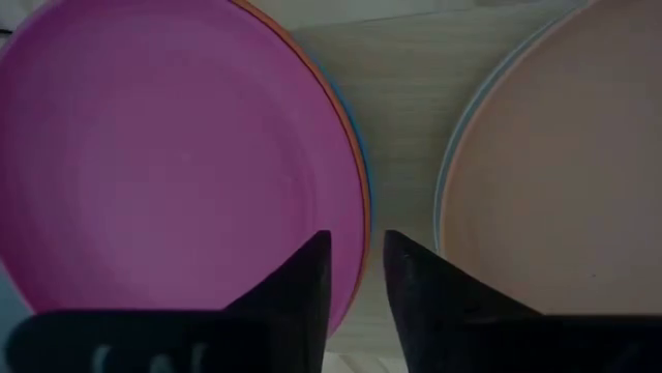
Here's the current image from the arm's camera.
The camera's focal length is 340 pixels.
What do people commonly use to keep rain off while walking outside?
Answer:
An umbrella
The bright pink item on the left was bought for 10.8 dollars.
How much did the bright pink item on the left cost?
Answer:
10.8 dollars
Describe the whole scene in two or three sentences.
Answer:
A dark gripper with two fingers points at a pale surface that looks like wood. On the left is a bright pink plate with orange and blue edges showing beneath it, and on the right is a peach-coloured plate with a pale bluish edge. The lighting is dim.
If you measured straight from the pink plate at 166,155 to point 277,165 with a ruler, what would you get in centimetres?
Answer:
5.7 cm.
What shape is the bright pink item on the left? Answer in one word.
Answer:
Round
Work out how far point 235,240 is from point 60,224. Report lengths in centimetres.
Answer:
8.7 cm.
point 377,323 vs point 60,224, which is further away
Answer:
Point 377,323.
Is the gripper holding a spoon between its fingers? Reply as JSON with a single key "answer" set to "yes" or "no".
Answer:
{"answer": "no"}
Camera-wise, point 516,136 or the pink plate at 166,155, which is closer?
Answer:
Point 516,136.
